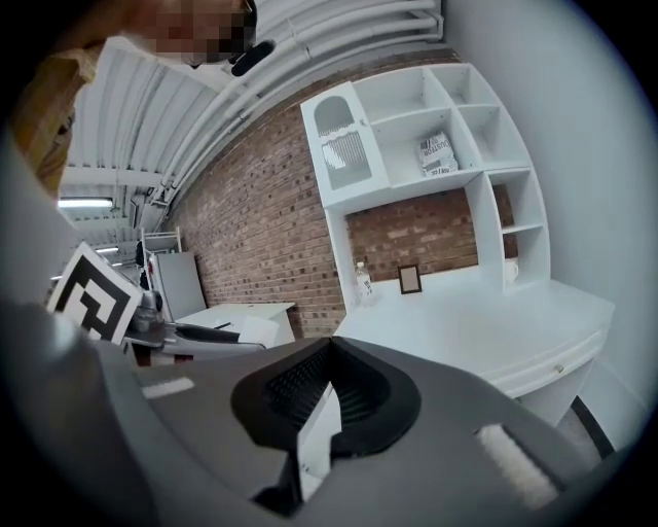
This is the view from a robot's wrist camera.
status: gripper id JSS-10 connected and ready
Input: For this photo, is the printed packet at pixel 438,153 or the spot at pixel 390,247 closer to the camera?
Output: The printed packet at pixel 438,153.
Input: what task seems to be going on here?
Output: a gripper seems to be approaching a white desk with shelves, maybe to handle or tidy the things on it.
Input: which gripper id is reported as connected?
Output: the connected gripper id is JSS-10.
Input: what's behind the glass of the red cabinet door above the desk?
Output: the cabinet door is white, not red
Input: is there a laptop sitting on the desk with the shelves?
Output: no, there's no laptop on it
Input: How far apart are the printed packet at pixel 438,153 and the brick wall at pixel 266,226 in real space, point to point?
Output: Roughly 123.3 centimeters.
